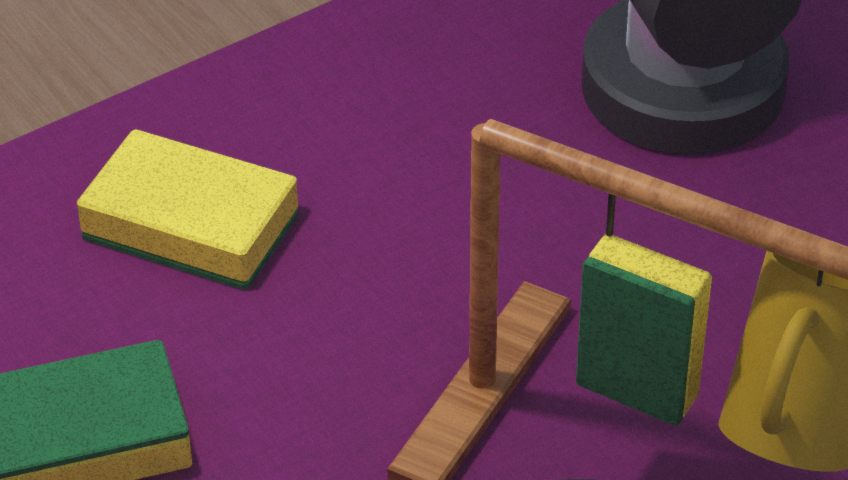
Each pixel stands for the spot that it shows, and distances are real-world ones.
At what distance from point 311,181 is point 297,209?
0.103ft

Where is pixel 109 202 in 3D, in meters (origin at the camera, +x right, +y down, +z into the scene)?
(-0.183, -0.022, 1.396)

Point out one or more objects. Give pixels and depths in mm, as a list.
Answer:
- sponge (642,328): 1191 mm

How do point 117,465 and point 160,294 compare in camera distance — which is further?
point 160,294

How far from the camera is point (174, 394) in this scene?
1.289 meters

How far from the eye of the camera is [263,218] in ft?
4.546

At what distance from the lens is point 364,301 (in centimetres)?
138.1

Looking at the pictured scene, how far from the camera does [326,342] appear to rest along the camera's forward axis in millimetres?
1359

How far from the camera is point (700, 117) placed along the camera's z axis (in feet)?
4.739

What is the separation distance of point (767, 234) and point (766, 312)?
5.0cm

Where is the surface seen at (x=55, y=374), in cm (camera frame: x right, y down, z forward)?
(-20.0, 7.3, 130.0)

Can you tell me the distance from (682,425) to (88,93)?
155.4 cm

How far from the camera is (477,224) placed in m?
1.230

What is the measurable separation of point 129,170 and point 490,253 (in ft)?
0.900

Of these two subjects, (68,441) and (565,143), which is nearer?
(68,441)

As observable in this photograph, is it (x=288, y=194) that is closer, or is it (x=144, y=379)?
(x=144, y=379)

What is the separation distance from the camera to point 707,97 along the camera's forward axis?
145.4 centimetres

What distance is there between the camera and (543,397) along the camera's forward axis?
1328 mm
